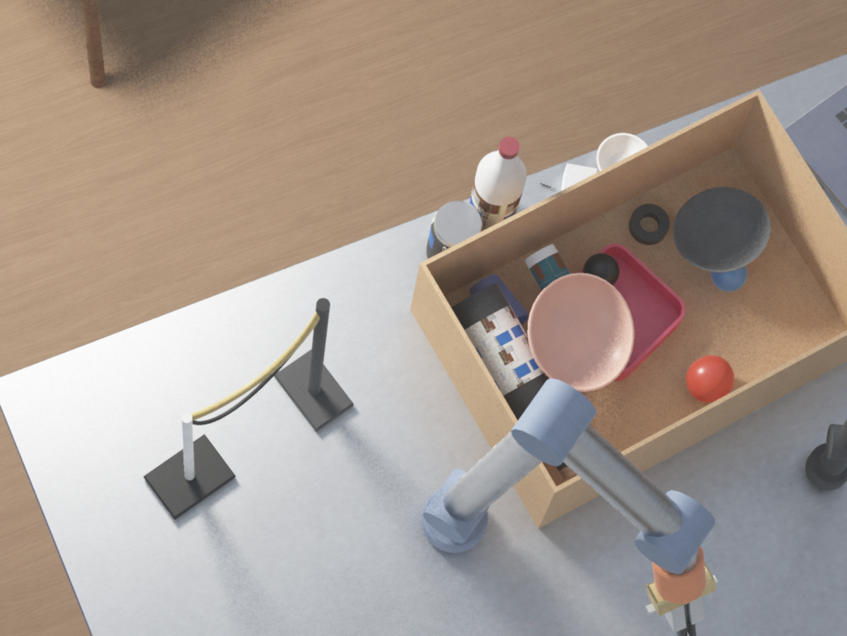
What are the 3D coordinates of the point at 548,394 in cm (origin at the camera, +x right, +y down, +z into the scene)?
(15.8, 9.7, 342.9)

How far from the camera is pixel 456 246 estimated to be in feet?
13.289

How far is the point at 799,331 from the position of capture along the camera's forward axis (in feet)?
14.032

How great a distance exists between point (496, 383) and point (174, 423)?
0.501 meters

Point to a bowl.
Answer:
(721,229)

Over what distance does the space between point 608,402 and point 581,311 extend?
0.157m

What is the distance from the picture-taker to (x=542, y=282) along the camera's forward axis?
164.64 inches

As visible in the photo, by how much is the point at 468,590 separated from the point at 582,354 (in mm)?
401

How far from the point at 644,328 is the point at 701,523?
0.716 m

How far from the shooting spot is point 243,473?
163.23 inches

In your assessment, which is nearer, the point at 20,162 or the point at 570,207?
the point at 570,207

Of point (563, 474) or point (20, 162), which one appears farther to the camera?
point (20, 162)

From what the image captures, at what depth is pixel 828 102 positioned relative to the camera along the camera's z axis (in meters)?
4.394

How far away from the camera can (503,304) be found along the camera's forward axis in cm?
410.8

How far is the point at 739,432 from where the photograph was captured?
422.1 cm

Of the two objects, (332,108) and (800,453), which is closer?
(800,453)

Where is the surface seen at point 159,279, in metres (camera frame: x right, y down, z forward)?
(-0.478, -0.070, 4.914)

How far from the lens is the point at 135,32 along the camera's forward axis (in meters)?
5.061
